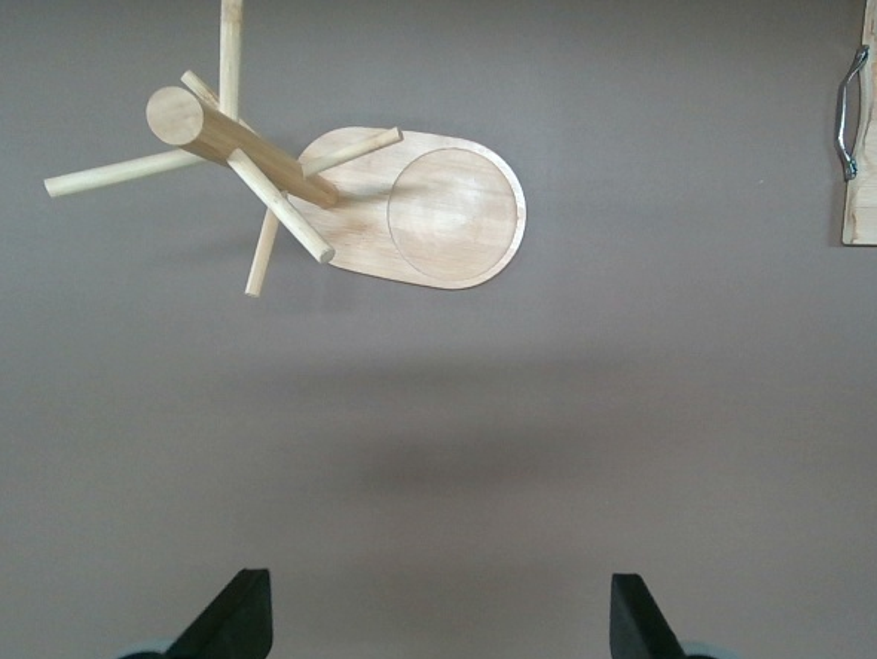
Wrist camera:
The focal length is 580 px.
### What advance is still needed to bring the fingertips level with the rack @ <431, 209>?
about 0.372 m

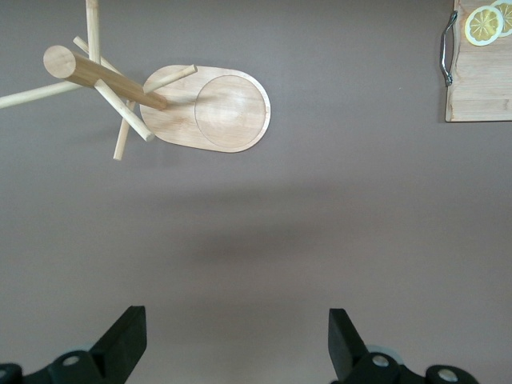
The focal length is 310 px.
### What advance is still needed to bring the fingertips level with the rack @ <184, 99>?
about 0.357 m

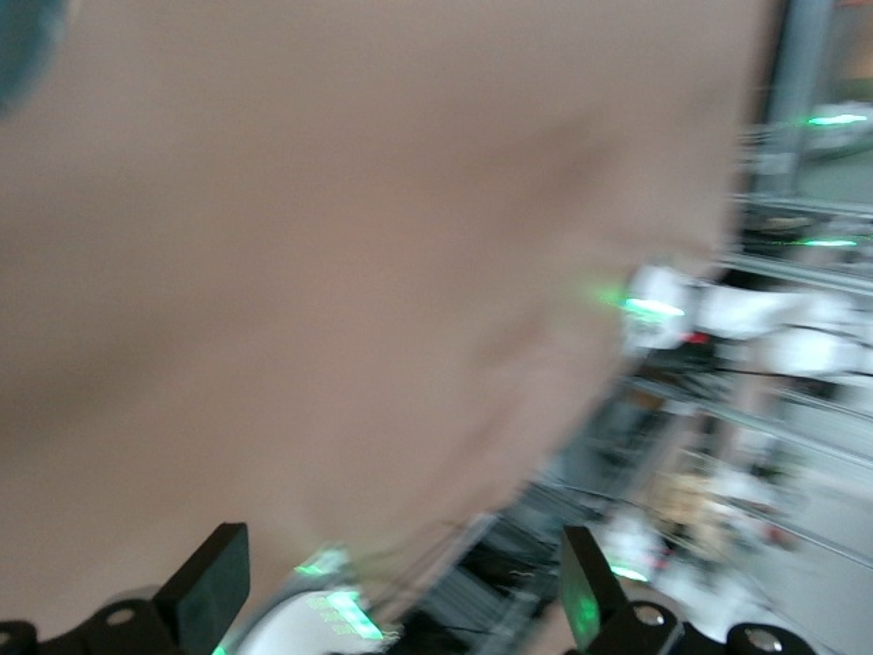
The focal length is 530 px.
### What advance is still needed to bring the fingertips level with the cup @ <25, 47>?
about 0.185 m

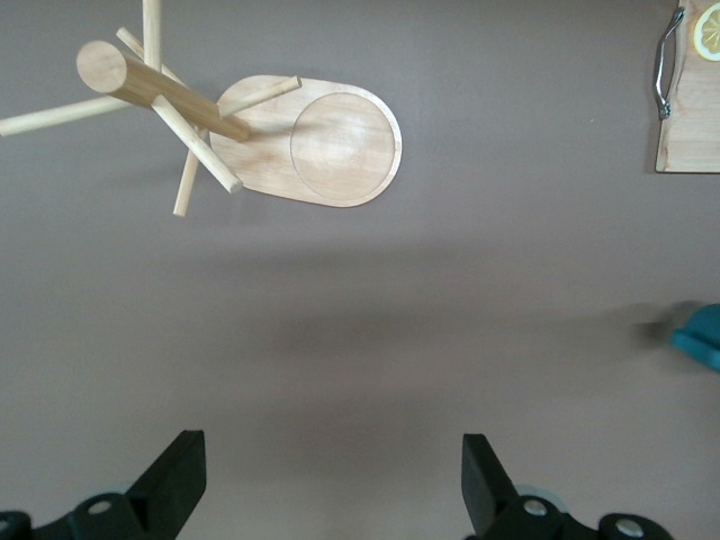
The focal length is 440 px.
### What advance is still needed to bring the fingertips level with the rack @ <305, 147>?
about 0.340 m

